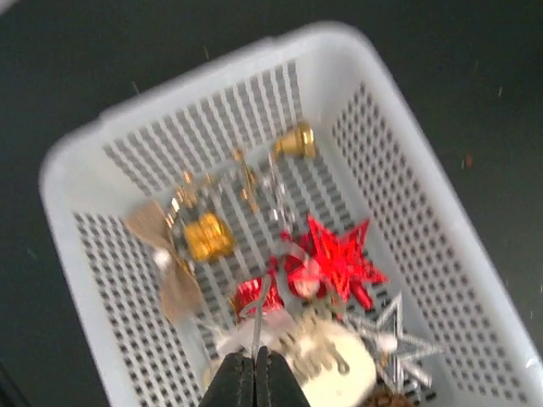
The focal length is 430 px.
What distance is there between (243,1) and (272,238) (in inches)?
9.85

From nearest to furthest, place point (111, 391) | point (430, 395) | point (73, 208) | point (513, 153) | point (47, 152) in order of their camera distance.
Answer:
point (111, 391) < point (73, 208) < point (430, 395) < point (513, 153) < point (47, 152)

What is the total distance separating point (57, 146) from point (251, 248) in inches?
9.06

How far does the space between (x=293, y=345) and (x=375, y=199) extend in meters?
0.141

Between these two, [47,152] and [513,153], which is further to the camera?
[47,152]

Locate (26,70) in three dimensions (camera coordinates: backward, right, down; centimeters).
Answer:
(-45.6, -26.4, -14.4)

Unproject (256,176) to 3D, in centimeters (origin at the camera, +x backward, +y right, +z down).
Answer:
(-40.7, -1.5, -2.5)

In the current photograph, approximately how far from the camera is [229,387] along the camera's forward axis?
2.80 inches

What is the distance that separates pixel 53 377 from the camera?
388mm

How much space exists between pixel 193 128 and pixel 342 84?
0.123 metres

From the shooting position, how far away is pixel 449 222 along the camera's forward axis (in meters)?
0.290

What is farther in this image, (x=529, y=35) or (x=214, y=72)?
(x=529, y=35)

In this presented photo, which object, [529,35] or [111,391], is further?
[529,35]

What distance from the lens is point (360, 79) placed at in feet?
1.060

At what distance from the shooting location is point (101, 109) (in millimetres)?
440

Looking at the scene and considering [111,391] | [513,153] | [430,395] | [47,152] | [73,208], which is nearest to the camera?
[111,391]

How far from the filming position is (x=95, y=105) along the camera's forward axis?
44.2 cm

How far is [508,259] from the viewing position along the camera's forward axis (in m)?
0.384

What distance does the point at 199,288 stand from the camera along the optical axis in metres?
0.381

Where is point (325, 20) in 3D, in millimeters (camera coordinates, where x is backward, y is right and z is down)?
(-442, 54, -184)

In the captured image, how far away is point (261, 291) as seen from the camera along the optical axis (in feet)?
1.158

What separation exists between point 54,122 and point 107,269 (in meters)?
0.201

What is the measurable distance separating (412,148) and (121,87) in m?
0.302
